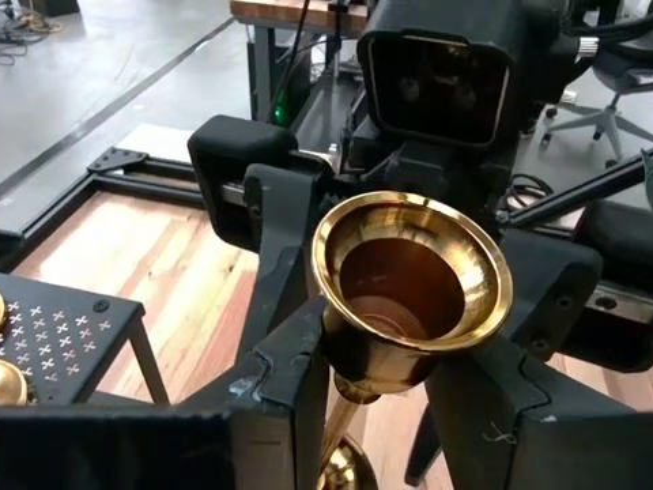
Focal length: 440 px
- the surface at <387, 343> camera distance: 7.2 cm.
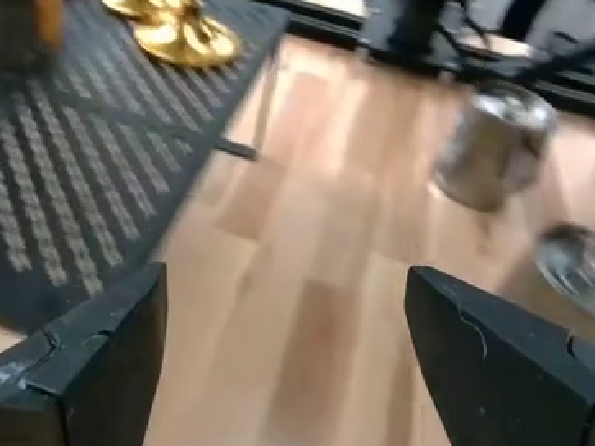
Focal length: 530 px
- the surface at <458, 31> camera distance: 73.5 cm.
